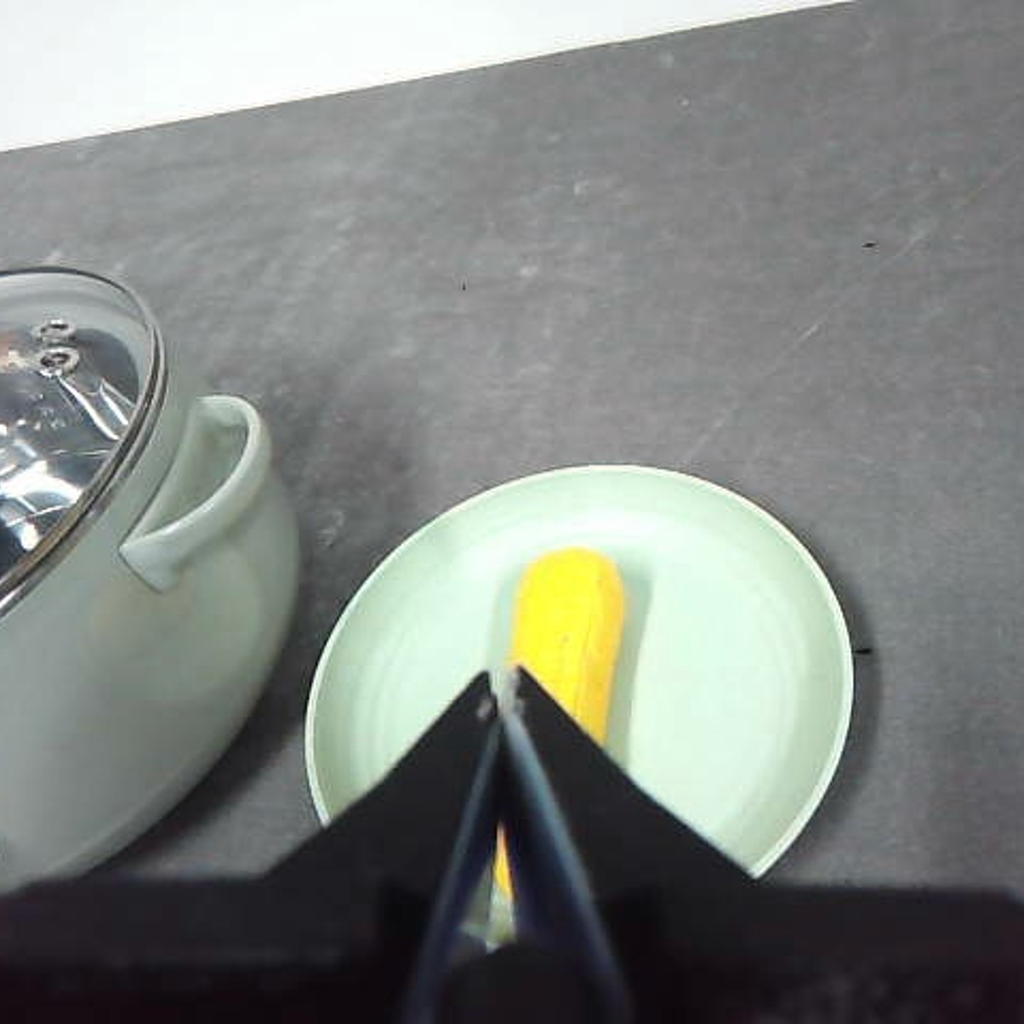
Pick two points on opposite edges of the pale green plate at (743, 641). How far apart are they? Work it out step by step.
True span ≈ 19.9 cm
Edge pixels: (335, 627), (854, 688)
Apparent span = √((854 − 335)² + (688 − 627)²) = 523 px
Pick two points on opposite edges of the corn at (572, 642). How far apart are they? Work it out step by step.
True span ≈ 3.8 cm
Edge pixels: (515, 635), (616, 649)
Apparent span = √((616 − 515)² + (649 − 635)²) = 102 px
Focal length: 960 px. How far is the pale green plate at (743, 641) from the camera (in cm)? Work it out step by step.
Distance from the camera = focal length × true span ÷ apparent span = 960 × 19.9 ÷ 523 = 36.5 cm
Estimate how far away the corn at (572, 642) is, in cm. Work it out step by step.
Distance from the camera = focal length × true span ÷ apparent span = 960 × 3.8 ÷ 102 = 35.8 cm
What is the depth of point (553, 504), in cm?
41.4
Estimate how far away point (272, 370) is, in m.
0.573
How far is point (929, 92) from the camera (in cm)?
56.9
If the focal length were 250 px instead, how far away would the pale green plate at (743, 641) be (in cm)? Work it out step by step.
Distance from the camera = focal length × true span ÷ apparent span = 250 × 19.9 ÷ 523 = 9.5 cm
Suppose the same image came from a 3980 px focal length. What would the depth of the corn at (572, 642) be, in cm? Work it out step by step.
Distance from the camera = focal length × true span ÷ apparent span = 3980 × 3.8 ÷ 102 = 148.3 cm
